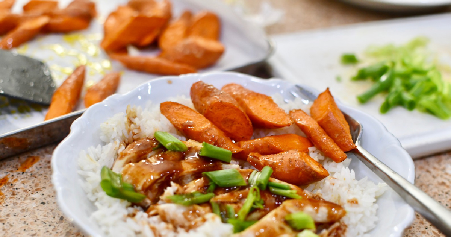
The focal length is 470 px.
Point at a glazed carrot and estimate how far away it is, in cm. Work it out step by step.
Pixel: (153, 64)
Edge pixels: (110, 55), (194, 72)
Size in pixels = sqrt((194 - 110)^2 + (72 - 55)^2) = 86 px
Physical size: about 8.5 cm
Depth = focal length * physical size / size in pixels = 470 * 8.5 / 86 = 46.5 cm
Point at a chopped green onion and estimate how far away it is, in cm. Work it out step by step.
Pixel: (191, 198)
Edge pixels: (167, 198), (214, 196)
Size in pixels = sqrt((214 - 167)^2 + (198 - 196)^2) = 47 px
Physical size: about 2.6 cm
Depth = focal length * physical size / size in pixels = 470 * 2.6 / 47 = 26.0 cm
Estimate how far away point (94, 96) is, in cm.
39.3
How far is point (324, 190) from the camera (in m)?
0.29
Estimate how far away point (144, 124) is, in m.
0.31
